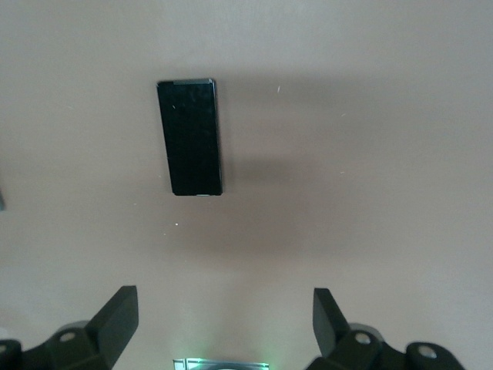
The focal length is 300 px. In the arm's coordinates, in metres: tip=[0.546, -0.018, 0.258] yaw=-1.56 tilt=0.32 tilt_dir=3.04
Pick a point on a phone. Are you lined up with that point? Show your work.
Phone: pixel (187, 100)
Where the gripper would land: (245, 146)
Offset right in the image ≈ -0.072 m
Offset up in the image ≈ 0.064 m
Image right, in the arm's axes = (cos(yaw), sin(yaw)) = (cos(-1.56), sin(-1.56)) = (0.011, -1.000)
Image up, in the arm's axes = (-sin(yaw), cos(yaw)) = (1.000, 0.011)
Move = offset right × image right + offset up × image up = -0.072 × (0.011, -1.000) + 0.064 × (1.000, 0.011) = (0.063, 0.073) m
Goal = tip + move = (0.546, -0.018) + (0.063, 0.073) = (0.609, 0.055) m
Length of the move = √(0.063² + 0.073²) = 0.096 m
Lined up (within 0.02 m)? 0.096 ≥ 0.02, so no
